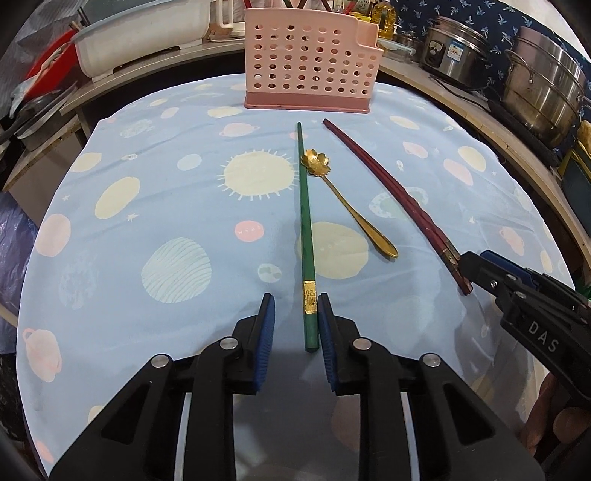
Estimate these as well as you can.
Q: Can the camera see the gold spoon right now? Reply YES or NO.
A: YES
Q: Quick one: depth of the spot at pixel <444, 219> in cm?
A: approximately 17.8 cm
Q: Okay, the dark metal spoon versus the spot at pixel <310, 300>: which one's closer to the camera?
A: I don't see a dark metal spoon.
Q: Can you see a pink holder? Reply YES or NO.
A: YES
